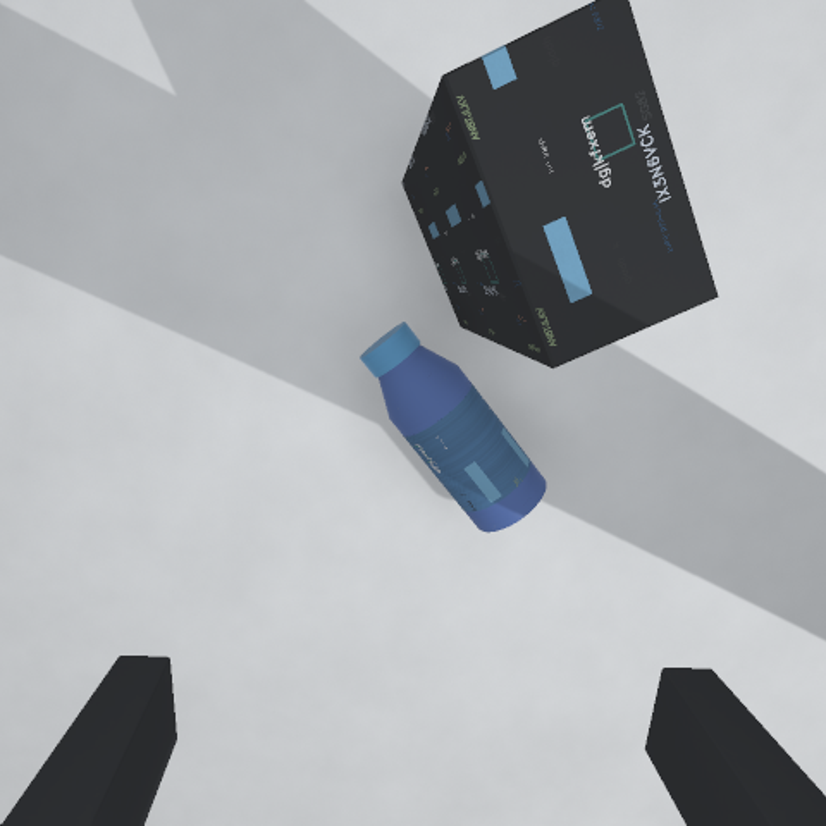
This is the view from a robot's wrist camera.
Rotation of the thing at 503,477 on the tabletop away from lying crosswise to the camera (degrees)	53 deg
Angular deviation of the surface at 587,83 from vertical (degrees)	90 deg
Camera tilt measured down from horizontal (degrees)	76 deg
